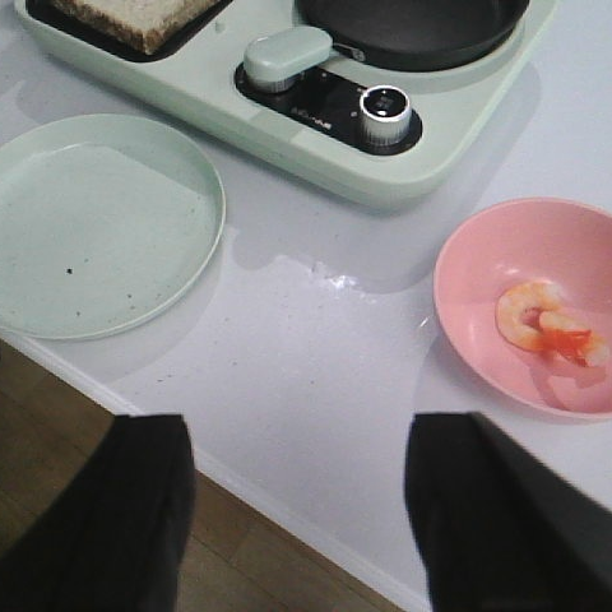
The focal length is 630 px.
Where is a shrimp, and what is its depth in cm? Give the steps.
Pixel: (519, 309)
Edges: (528, 282), (528, 349)
Span in the image = 349 - 282 = 67 px
True span ≈ 4.2 cm
Depth = focal length × true span / span in the image = 630 × 4.2 / 67 = 39.5 cm
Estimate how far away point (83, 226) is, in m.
0.432
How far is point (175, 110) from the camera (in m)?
0.445
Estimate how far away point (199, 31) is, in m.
0.453
